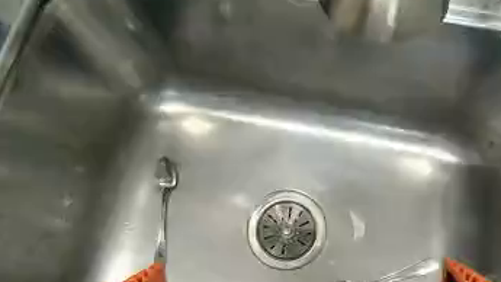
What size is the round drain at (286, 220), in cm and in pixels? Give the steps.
True size ≈ 11.0 cm
Edge pixels: (286, 191), (286, 268)
Size in pixels = 268 − 191 = 77 px
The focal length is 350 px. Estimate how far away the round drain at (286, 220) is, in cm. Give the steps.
Distance = focal length × true size ÷ size in pixels = 350 × 11.0 ÷ 77 = 50.0 cm
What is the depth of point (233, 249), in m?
0.494
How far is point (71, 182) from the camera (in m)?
0.398
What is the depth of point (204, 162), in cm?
51.4
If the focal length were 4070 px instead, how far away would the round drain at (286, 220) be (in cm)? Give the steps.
Distance = focal length × true size ÷ size in pixels = 4070 × 11.0 ÷ 77 = 581.4 cm
